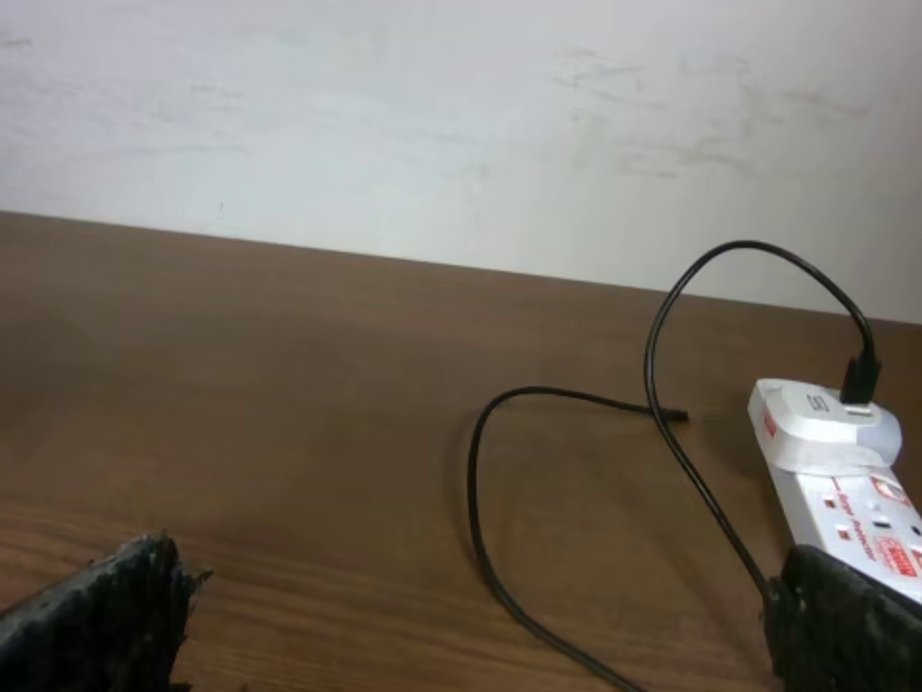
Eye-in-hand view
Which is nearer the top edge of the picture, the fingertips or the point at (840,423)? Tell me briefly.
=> The point at (840,423) is nearer the top of the picture than the fingertips.
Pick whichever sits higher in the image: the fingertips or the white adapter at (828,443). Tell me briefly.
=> In the image, the white adapter at (828,443) appears higher than the fingertips.
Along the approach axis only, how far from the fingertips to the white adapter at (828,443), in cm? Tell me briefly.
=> Approx. 21.4 cm.
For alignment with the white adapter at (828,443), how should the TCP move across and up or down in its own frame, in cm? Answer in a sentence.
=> It's 18.6 cm right and 11.8 cm down.
